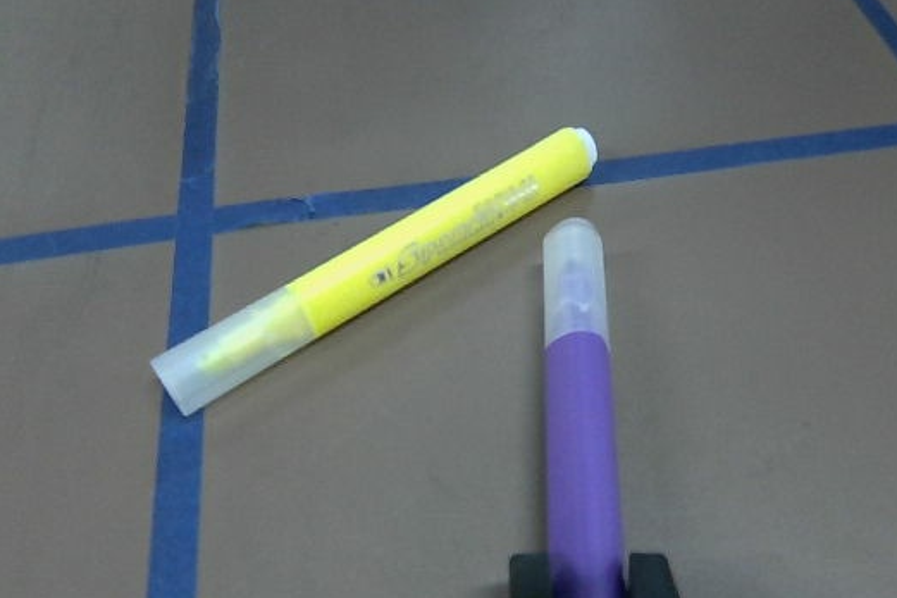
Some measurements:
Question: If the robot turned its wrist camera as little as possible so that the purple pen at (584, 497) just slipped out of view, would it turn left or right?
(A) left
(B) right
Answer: A

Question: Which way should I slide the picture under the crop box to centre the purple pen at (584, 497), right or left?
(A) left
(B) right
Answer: A

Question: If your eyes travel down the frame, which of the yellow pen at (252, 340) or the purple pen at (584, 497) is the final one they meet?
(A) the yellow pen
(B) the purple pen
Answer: B

